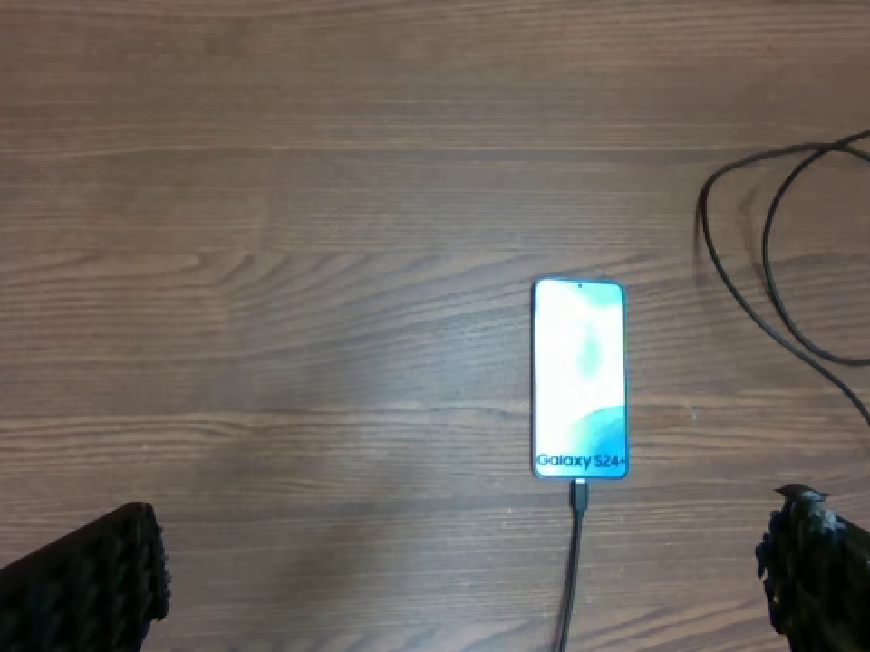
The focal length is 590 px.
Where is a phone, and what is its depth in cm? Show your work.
Position in the image: (580, 306)
Opposite edges: (580, 279), (580, 477)
Apparent size = 477 − 279 = 198 px
Real size ≈ 15.6 cm
Depth = focal length × real size / apparent size = 590 × 15.6 / 198 = 46.5 cm
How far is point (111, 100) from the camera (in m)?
0.465
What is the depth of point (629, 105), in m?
0.522
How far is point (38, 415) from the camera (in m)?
0.418
